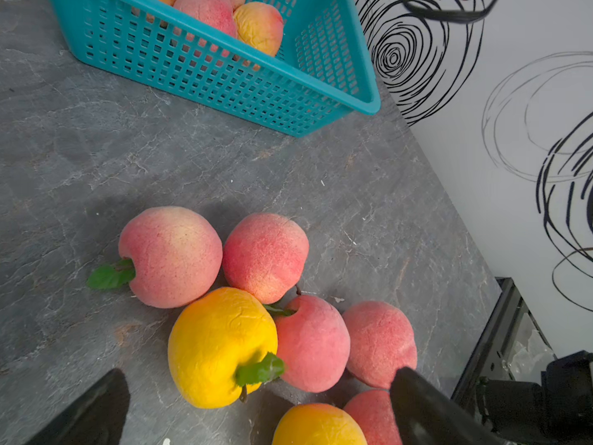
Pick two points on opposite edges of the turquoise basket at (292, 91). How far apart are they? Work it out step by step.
Real size ≈ 33.0 cm
Edge pixels: (73, 54), (368, 54)
Size in the image = 368 - 73 = 295 px
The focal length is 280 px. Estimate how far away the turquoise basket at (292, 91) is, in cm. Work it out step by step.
Depth = focal length × real size / size in the image = 280 × 33.0 / 295 = 31.3 cm
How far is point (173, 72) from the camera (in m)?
0.274
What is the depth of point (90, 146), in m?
0.250
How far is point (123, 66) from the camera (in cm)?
27.0
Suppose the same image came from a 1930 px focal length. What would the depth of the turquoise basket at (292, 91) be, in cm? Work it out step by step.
Depth = focal length × real size / size in the image = 1930 × 33.0 / 295 = 215.9 cm
